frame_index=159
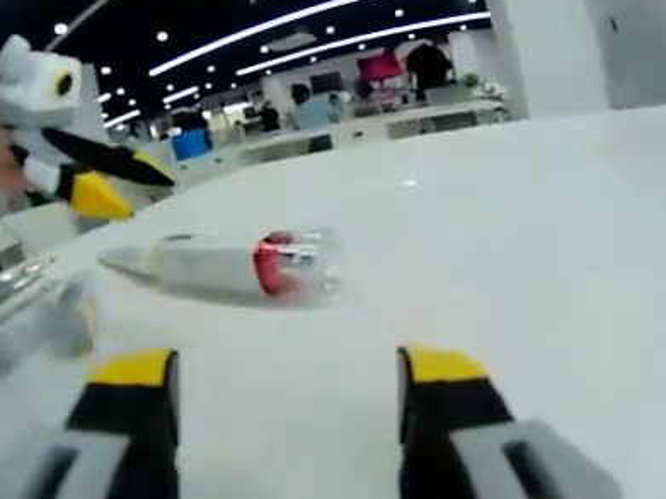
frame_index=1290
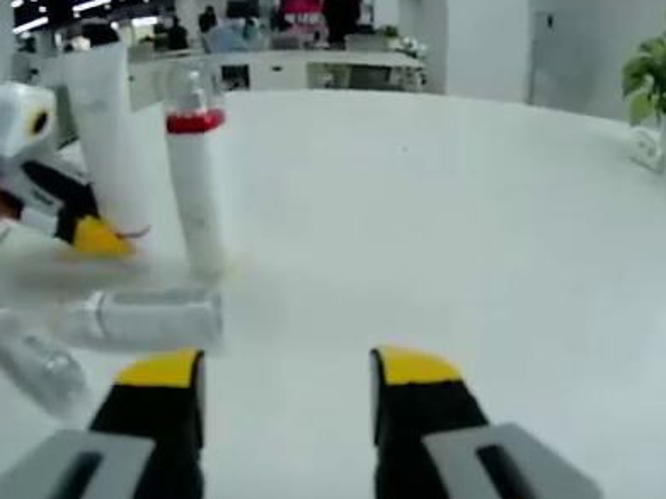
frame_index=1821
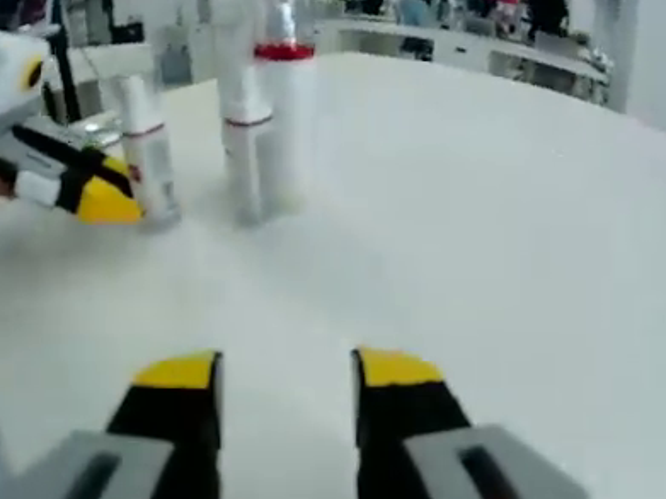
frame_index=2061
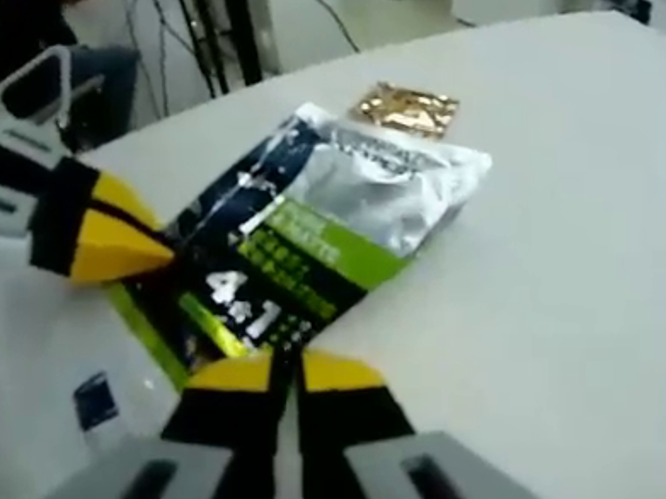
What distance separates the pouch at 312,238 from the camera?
155 millimetres.

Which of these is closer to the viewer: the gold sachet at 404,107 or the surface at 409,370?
The surface at 409,370.

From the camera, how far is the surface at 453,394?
125 millimetres.

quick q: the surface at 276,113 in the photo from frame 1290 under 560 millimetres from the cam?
Nope.

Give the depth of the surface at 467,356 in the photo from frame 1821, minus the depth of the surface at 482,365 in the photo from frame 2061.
54 millimetres.

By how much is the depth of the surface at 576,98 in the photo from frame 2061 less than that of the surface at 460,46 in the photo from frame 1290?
1971 millimetres.

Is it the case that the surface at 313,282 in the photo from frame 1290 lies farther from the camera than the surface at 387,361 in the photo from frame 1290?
Yep.

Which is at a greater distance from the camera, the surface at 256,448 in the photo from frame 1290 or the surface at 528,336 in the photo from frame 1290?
The surface at 528,336 in the photo from frame 1290.

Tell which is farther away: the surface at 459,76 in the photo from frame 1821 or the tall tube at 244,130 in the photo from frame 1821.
The surface at 459,76 in the photo from frame 1821.

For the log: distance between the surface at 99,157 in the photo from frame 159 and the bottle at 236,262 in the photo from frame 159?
173 millimetres.

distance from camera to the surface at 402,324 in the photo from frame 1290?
252 millimetres.

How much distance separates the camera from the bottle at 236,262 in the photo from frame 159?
228 millimetres.

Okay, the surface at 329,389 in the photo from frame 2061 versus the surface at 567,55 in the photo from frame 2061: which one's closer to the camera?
The surface at 329,389 in the photo from frame 2061.

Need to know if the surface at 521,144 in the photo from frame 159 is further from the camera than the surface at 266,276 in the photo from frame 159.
Yep.

